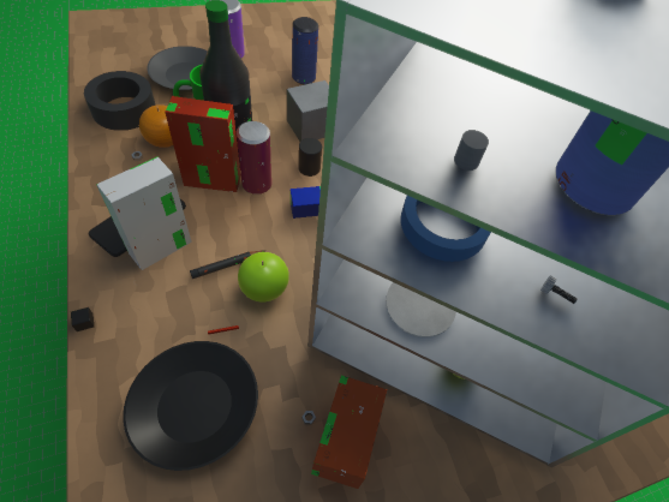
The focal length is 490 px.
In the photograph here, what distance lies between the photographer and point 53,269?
148.6cm

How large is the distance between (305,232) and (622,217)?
0.56 meters

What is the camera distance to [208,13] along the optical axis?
0.71 m

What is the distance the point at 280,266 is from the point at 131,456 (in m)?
0.31

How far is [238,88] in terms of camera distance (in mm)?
792

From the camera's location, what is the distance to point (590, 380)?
60.4 cm

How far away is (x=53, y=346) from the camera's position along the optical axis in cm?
136.5

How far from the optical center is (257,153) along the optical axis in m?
0.82

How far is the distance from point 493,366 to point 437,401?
0.14 metres

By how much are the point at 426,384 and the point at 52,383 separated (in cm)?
102.4

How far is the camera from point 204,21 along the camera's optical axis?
46.64 inches

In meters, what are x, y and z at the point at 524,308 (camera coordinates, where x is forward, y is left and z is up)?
(0.500, -0.197, -0.059)

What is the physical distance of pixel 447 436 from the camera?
69.7 cm

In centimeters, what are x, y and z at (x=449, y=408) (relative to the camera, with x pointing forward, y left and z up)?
(71.0, -16.8, -22.7)

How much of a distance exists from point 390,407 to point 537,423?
0.21 meters

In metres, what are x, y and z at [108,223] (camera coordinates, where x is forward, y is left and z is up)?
(0.842, 0.363, 0.045)

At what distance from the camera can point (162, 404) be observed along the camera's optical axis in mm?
696
